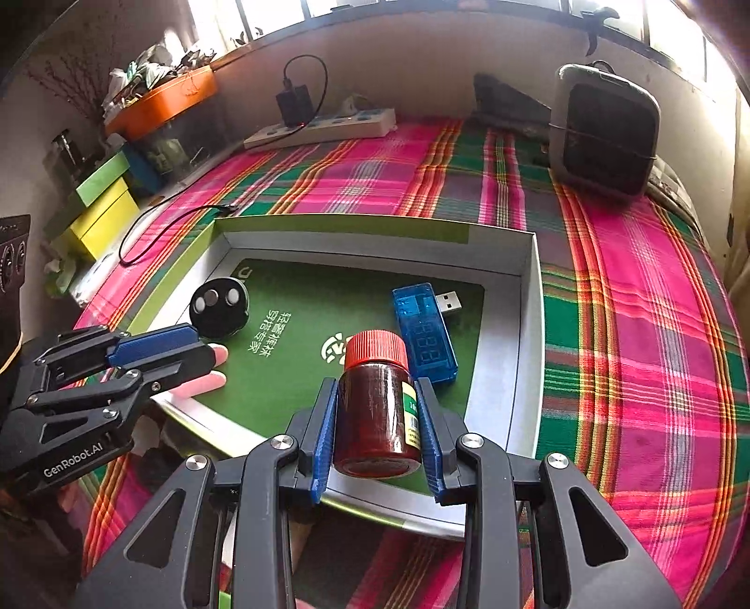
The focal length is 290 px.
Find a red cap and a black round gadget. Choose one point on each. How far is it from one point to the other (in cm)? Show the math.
Red cap: at (371, 345), depth ≈ 11.6 cm
Black round gadget: at (220, 305), depth ≈ 16.6 cm
Difference across the image ≈ 9.9 cm
Depth difference = 16.6 − 11.6 = 5.0 cm
Total distance = √(difference across the image² + depth difference²) = √(9.9² + 5.0²) = 11.1 cm
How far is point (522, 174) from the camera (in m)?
0.244
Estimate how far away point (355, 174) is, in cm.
27.5
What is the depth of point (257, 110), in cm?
45.3
